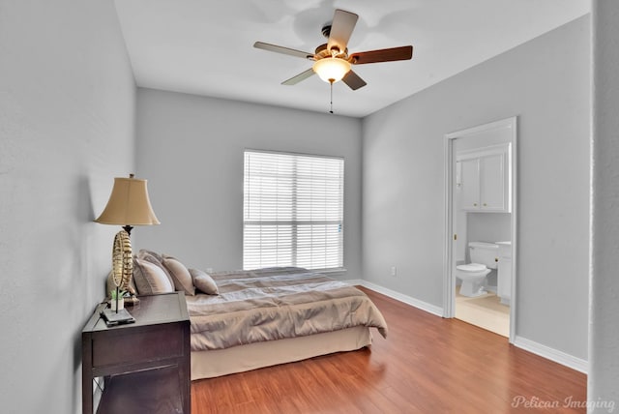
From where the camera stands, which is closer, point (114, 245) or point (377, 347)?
point (114, 245)

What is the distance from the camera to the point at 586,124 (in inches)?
105

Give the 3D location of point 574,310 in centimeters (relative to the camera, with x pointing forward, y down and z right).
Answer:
(273, 84, 217)

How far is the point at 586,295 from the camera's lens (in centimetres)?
271

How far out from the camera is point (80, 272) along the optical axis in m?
1.76

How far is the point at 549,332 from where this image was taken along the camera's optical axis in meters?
2.90

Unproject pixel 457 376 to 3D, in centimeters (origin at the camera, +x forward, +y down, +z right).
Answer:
(260, 132, 116)

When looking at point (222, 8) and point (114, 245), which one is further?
point (222, 8)

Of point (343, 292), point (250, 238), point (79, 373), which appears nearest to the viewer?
point (79, 373)

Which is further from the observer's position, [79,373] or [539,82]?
[539,82]

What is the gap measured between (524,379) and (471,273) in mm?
2383

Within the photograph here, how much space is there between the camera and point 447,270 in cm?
397

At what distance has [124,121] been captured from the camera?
3213 mm

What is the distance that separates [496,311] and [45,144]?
4.78 meters

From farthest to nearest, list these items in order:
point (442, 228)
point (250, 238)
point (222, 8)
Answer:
point (250, 238) > point (442, 228) > point (222, 8)

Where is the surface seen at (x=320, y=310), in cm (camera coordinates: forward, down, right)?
(287, 89, 10)

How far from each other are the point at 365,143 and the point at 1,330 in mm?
5167

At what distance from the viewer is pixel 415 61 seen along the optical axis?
349 cm

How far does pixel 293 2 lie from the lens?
2.54 m

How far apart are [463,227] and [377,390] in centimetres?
404

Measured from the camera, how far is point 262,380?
8.31ft

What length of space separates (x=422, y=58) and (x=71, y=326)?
3.60 metres

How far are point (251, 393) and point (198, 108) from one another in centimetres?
362
